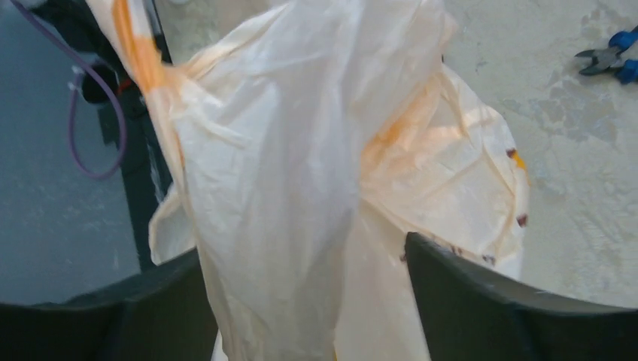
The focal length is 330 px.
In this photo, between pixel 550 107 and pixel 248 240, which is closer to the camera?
pixel 248 240

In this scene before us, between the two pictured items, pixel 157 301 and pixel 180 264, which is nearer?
pixel 157 301

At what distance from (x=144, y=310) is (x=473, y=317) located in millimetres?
80

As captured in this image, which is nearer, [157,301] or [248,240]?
[157,301]

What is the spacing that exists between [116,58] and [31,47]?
0.232 meters

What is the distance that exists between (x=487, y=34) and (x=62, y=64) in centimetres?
64.1

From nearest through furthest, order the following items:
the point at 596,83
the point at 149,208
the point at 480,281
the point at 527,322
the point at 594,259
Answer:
the point at 527,322
the point at 480,281
the point at 594,259
the point at 596,83
the point at 149,208

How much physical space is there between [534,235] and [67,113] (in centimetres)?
65.1

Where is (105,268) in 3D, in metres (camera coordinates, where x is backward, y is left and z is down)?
(-0.413, 0.280, 0.107)

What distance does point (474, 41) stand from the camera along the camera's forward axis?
0.395 m

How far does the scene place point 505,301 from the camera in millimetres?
71

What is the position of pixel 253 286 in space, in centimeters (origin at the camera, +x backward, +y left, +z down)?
(-10.4, 2.3, 3.2)

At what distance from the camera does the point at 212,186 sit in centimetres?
10.4

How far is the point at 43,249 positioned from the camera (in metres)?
0.440

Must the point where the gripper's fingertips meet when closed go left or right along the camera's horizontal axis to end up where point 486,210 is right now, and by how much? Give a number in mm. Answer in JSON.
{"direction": "right", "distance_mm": 95}

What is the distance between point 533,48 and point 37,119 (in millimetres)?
706

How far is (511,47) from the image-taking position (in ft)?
1.260

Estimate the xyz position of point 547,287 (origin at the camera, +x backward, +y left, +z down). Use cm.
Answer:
(-31.5, -21.7, 10.0)

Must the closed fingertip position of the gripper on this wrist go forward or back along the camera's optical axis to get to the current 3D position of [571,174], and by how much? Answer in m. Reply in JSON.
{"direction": "forward", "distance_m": 0.188}

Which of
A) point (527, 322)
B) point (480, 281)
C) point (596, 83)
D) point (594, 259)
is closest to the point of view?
point (527, 322)

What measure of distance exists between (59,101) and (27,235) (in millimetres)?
208

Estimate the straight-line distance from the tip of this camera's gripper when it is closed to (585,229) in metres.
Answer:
0.314

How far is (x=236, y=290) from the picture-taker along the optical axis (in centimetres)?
10.3

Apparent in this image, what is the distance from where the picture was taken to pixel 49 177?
0.470 metres

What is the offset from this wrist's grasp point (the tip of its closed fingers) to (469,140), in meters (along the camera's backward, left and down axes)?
(-0.047, -0.088, -0.053)

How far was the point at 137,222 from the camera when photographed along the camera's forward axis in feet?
1.378

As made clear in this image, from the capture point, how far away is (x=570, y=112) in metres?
0.352
